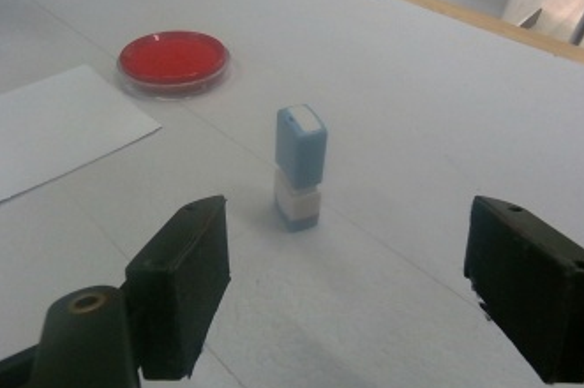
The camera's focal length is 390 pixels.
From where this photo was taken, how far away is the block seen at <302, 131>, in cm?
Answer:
15.4
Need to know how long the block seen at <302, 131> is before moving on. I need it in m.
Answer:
0.035
